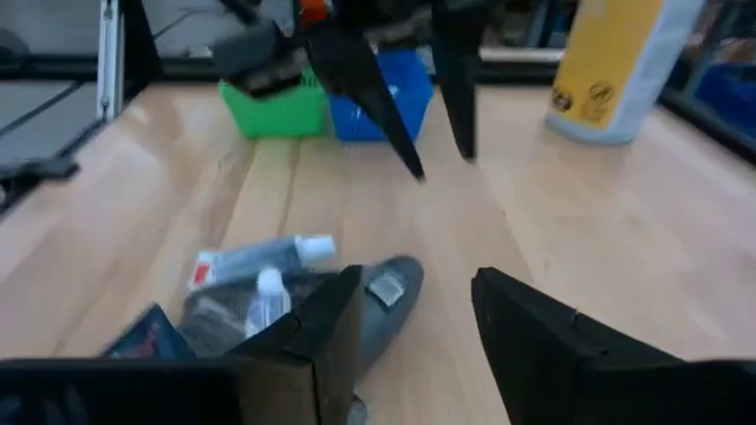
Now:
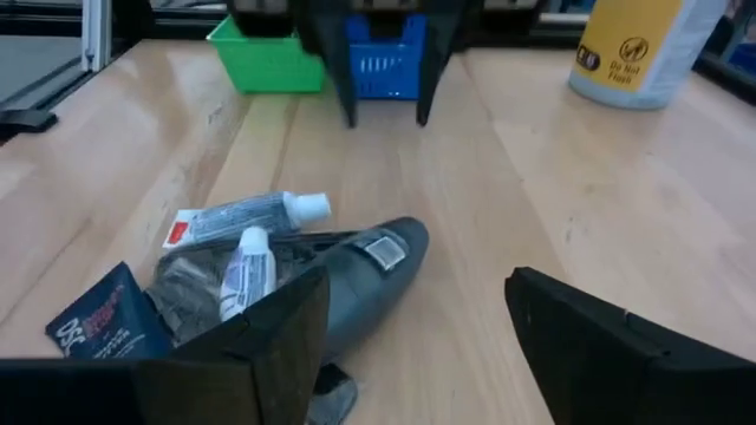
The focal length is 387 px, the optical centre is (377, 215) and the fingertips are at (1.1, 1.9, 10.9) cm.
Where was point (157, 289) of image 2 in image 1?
[187, 327]
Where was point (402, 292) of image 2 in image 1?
[402, 323]
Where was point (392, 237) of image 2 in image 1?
[392, 274]
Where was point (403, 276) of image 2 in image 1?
[402, 310]
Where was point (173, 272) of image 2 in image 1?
[199, 311]
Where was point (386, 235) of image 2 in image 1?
[387, 272]
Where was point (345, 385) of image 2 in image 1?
[355, 408]
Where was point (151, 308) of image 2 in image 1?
[185, 345]
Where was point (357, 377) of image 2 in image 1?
[366, 399]
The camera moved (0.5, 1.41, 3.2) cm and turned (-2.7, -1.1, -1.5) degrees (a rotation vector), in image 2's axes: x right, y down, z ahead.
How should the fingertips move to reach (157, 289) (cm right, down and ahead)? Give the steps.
In image 1: (187, 327)
Lens distortion: small
Without the rotation = (187, 327) rotated by (2.7, 1.1, 1.5) degrees = (196, 302)
Disparity in x = 196 - 157 = 39 px
Pixels from centre = 196 - 377 = -181 px
Depth = (focal length * move right - pixels from centre * move ahead) / disparity = (387 * 0.5 - (-181) * 3.2) / 39 = (193.5 - (-579.2)) / 39 = 772.7 / 39 = 19.8 cm
Right of the camera = (x - centre x) * depth / focal length = (157 - 377) * 19.8 / 387 = -11.3 cm
Down from the camera = (y - centre y) * depth / focal length = (289 - 215) * 19.8 / 387 = 3.8 cm
Offset = (right, down, depth) - fingertips = (-11.3, 3.8, 19.8) - (1.1, 1.9, 10.9) = (-12.4, 1.9, 8.9) cm
Is that point where the fingertips would close? no
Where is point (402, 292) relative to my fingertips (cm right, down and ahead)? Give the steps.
In image 1: (402, 323)
Lens distortion: small, but the parallax is too slight for a reliable depth
Depth: about 19.6 cm
Right of the camera = (x - centre x) * depth / focal length = (402 - 377) * 19.6 / 387 = 1.3 cm
Down from the camera = (y - centre y) * depth / focal length = (292 - 215) * 19.6 / 387 = 3.9 cm
Offset = (right, down, depth) - fingertips = (1.3, 3.9, 19.6) - (1.1, 1.9, 10.9) = (0.2, 2.0, 8.7) cm
Is that point where the fingertips would close? no
